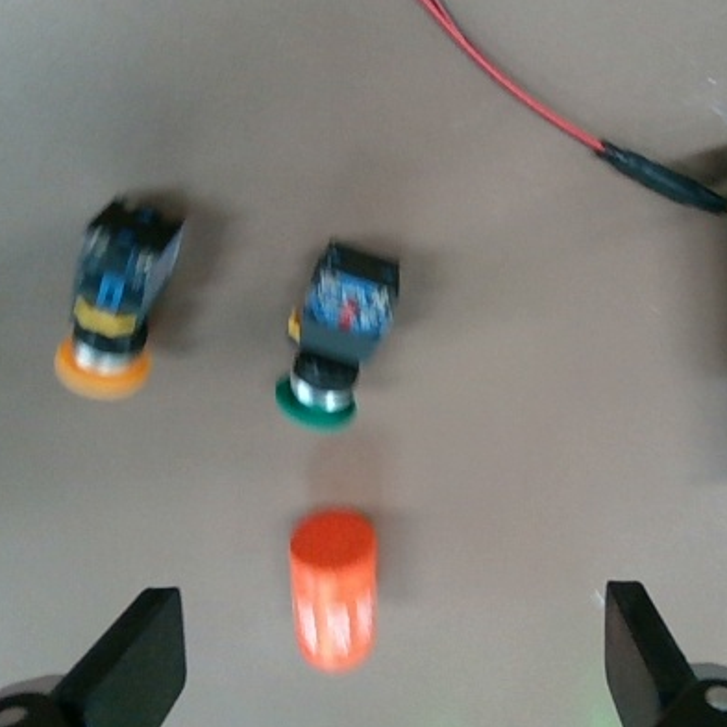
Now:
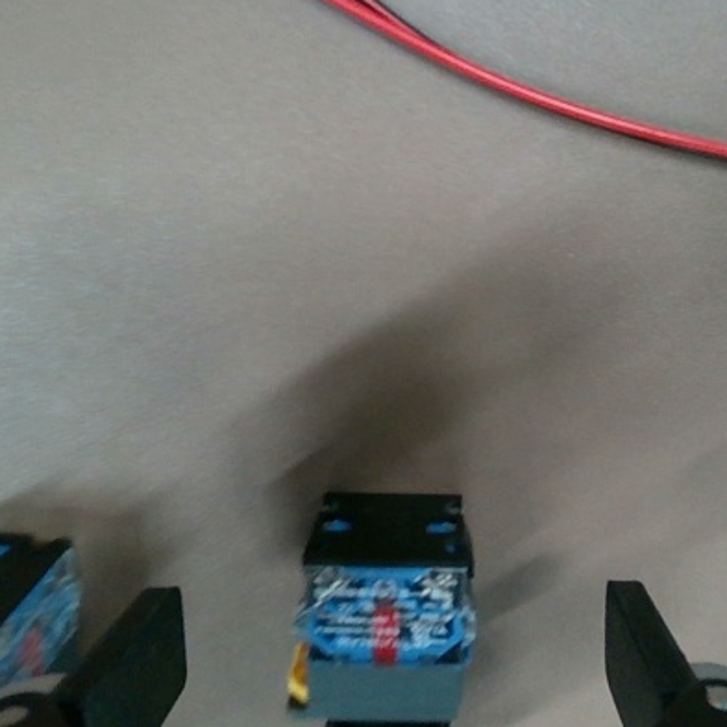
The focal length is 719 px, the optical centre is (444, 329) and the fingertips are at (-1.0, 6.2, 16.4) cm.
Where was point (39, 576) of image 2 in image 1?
[172, 235]
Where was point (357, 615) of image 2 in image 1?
[337, 302]
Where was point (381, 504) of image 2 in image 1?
[358, 254]
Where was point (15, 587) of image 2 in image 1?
[162, 238]
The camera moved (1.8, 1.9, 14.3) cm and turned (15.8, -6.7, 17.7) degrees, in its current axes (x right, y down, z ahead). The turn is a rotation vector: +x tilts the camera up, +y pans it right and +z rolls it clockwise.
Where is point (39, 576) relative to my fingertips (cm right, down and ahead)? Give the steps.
In image 1: (172, 235)
Lens distortion: small
Corrected for the turn = (172, 235) rotated by (-15.8, 6.7, -17.7) degrees = (275, 505)
Parallax in x = 275 - 39 = 236 px
Pixels from centre = 275 - 444 = -169 px
Depth = (focal length * move right - pixels from centre * move ahead) / parallax = (719 * 1.8 - (-169) * 14.3) / 236 = (1294.2 - (-2416.7)) / 236 = 3710.9 / 236 = 15.7 cm
Right of the camera = (x - centre x) * depth / focal length = (39 - 444) * 15.7 / 719 = -8.8 cm
Down from the camera = (y - centre y) * depth / focal length = (576 - 329) * 15.7 / 719 = 5.4 cm
From the fingertips = (right, down, depth) - fingertips = (-8.8, 5.4, 15.7) - (-1.0, 6.2, 16.4) = (-7.8, -0.8, -0.7) cm
Between the fingers? no
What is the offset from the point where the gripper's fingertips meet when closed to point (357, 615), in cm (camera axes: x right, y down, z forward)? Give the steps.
In image 1: (337, 302)
Lens distortion: small
Corrected for the turn = (337, 302) rotated by (-15.8, 6.7, -17.7) degrees = (447, 522)
Parallax in y = 522 - 615 = -93 px
Pixels from centre = 522 - 329 = 193 px
Depth = (focal length * move down - pixels from centre * move ahead) / parallax = (719 * 1.9 - 193 * 14.3) / (-93) = (1366.1 - 2759.9) / (-93) = -1393.8 / (-93) = 15.0 cm
Right of the camera = (x - centre x) * depth / focal length = (357 - 444) * 15.0 / 719 = -1.8 cm
Down from the camera = (y - centre y) * depth / focal length = (615 - 329) * 15.0 / 719 = 6.0 cm
From the fingertips = (right, down, depth) - fingertips = (-1.8, 6.0, 15.0) - (-1.0, 6.2, 16.4) = (-0.8, -0.2, -1.4) cm
Between the fingers? yes
